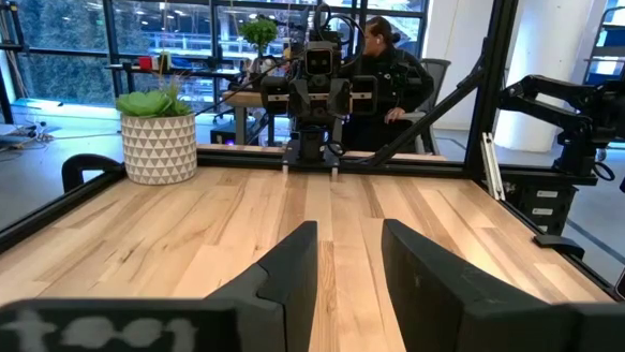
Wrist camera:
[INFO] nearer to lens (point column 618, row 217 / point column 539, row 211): Point column 539, row 211.
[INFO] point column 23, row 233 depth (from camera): 46.3 cm.
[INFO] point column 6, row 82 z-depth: 395.3 cm.
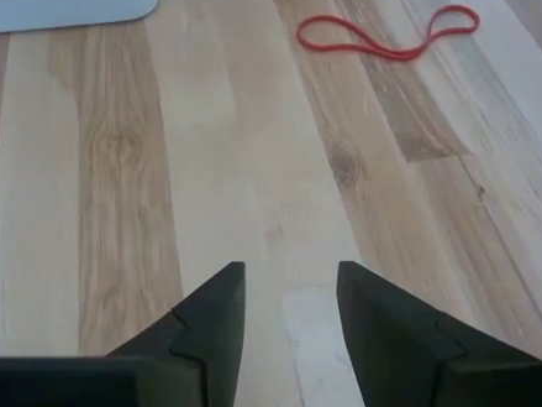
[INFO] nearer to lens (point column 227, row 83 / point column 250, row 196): Point column 250, row 196.
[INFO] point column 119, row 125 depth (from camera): 22.4 cm.
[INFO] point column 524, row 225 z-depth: 21.6 cm.
